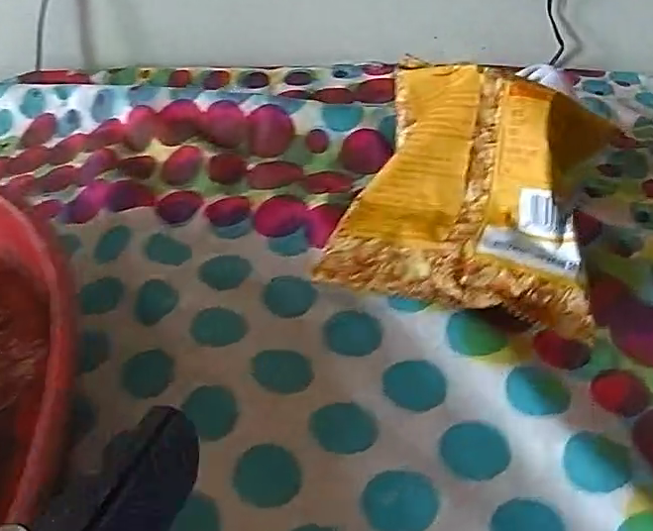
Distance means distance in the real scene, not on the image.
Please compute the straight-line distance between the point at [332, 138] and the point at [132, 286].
roughly 14.2 centimeters

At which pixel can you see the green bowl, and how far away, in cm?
There isn't a green bowl in this view.

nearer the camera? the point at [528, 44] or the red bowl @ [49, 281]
the red bowl @ [49, 281]

